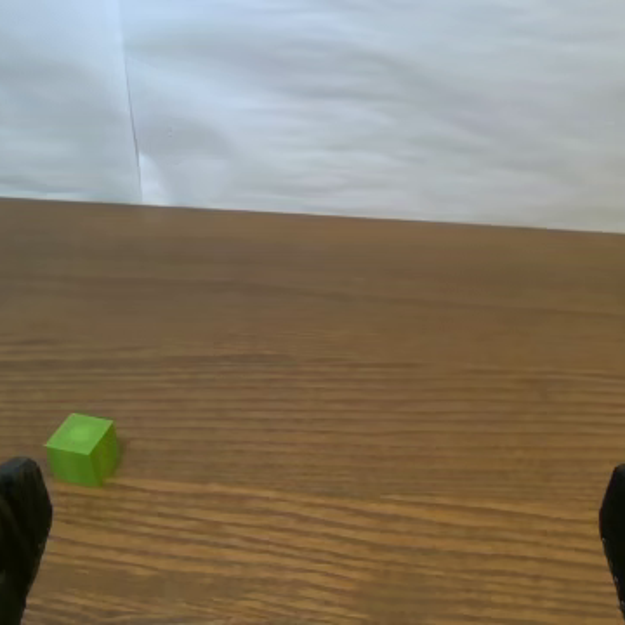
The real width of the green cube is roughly four centimetres.
